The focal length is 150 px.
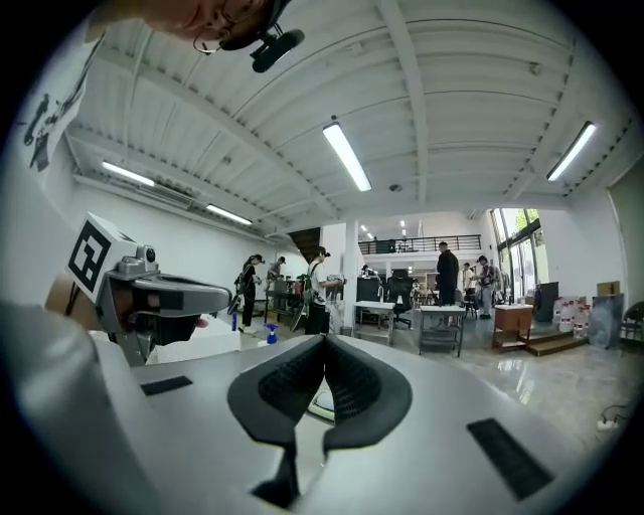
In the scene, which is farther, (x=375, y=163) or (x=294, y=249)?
(x=294, y=249)

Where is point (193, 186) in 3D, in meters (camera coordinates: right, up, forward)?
(-2.752, 1.499, 2.454)

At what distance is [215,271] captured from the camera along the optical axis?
4.37 metres

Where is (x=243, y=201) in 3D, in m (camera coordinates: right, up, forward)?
(-2.063, 1.421, 3.476)

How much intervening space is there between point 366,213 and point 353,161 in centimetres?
186.8

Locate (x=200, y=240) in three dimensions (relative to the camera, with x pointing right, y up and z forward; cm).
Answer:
(-383.5, 51.7, 396.0)

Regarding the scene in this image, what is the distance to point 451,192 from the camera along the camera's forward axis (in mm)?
2500

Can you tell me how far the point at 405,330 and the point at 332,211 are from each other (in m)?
3.23

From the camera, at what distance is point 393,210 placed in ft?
10.66

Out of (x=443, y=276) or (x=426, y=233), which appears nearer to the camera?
(x=443, y=276)

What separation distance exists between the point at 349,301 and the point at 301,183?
8.732 ft

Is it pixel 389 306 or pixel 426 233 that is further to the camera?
pixel 426 233

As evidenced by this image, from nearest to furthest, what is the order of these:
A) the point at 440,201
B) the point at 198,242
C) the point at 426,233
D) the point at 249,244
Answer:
1. the point at 440,201
2. the point at 198,242
3. the point at 249,244
4. the point at 426,233

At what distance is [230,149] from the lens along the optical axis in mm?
1905

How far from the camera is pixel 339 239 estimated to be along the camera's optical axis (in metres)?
4.71

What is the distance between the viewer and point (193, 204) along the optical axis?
3.52 meters

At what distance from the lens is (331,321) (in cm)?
290.7

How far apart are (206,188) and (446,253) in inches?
206.79

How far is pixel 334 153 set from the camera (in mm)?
2067

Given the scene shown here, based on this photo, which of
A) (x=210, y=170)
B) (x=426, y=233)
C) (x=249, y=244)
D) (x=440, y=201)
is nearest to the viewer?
(x=210, y=170)

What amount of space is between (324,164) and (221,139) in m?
1.68

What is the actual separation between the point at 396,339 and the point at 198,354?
3.49m

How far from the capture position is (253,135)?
168.7 centimetres
